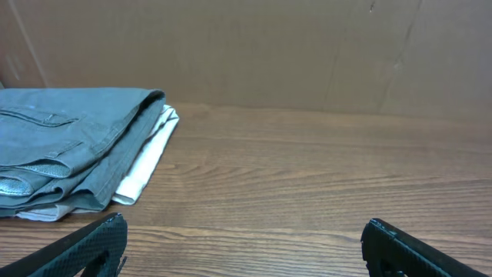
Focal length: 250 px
<question>Distance, please: fingertips to the white cloth at <134, 183>.
A) 21.7 in
B) 11.2 in</question>
<answer>B</answer>
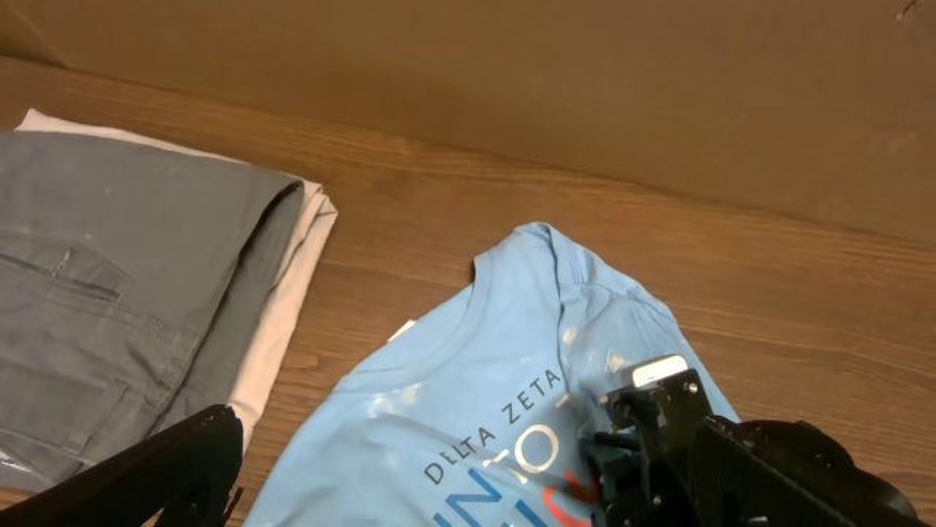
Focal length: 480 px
<question>Distance, please: fingertips to the grey trousers at <144, 229>.
A) 28.6 in
B) 14.5 in
C) 56.5 in
D) 7.4 in</question>
<answer>B</answer>
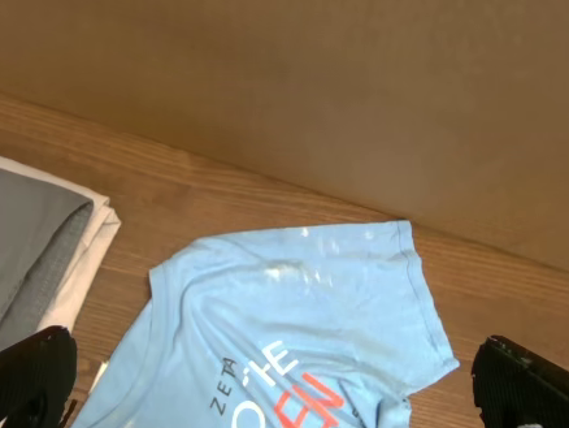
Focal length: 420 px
<question>Distance, please: fingertips to the T-shirt at <286, 342>.
A) 27.3 in
B) 14.4 in</question>
<answer>B</answer>
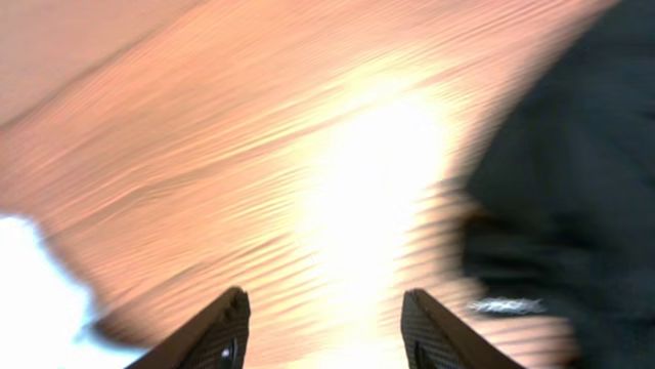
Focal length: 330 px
<question>Distance, please: fingertips to the dark cloth at <560, 241>.
A) 6.0 in
B) 9.4 in</question>
<answer>B</answer>
